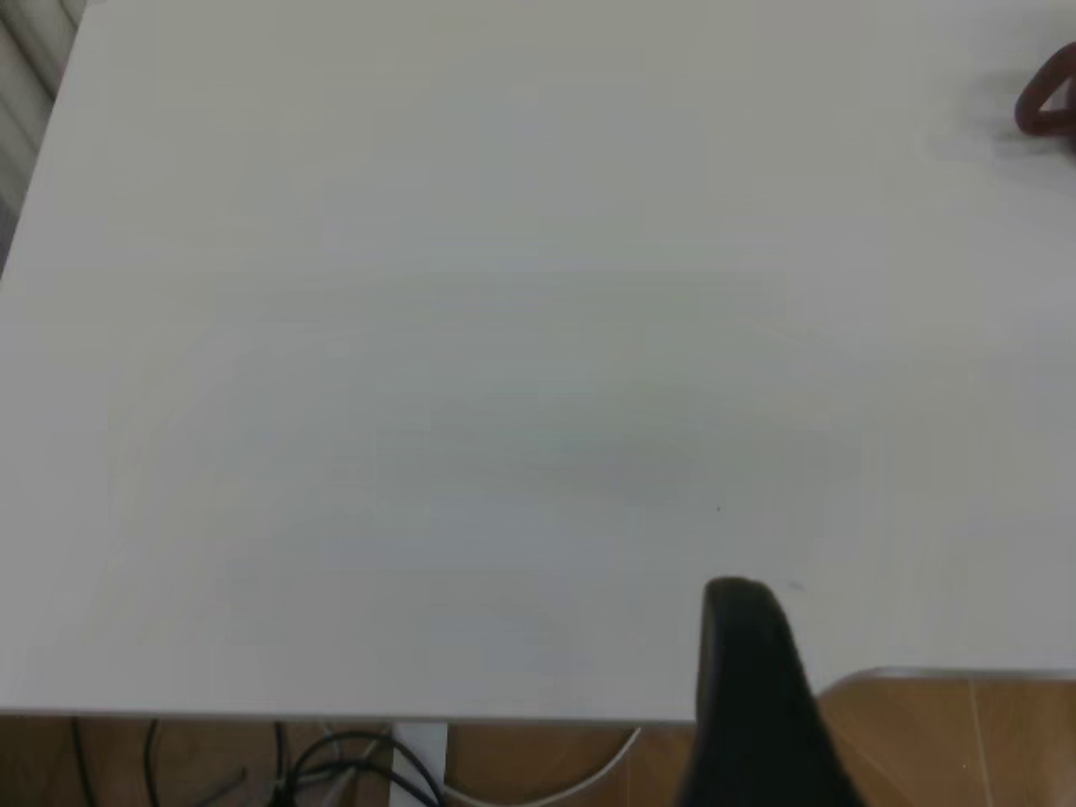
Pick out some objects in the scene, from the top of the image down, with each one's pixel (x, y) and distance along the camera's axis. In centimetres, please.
white curtain: [36, 36]; 65.5 cm
black cable: [360, 765]; 114.7 cm

